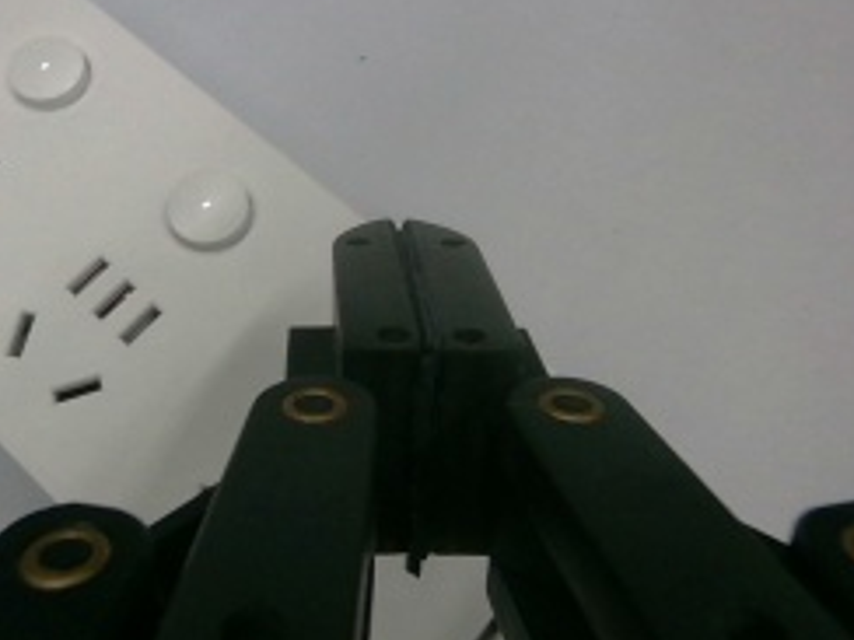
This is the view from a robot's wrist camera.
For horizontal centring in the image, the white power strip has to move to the right.
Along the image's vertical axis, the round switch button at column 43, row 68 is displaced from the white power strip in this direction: up.
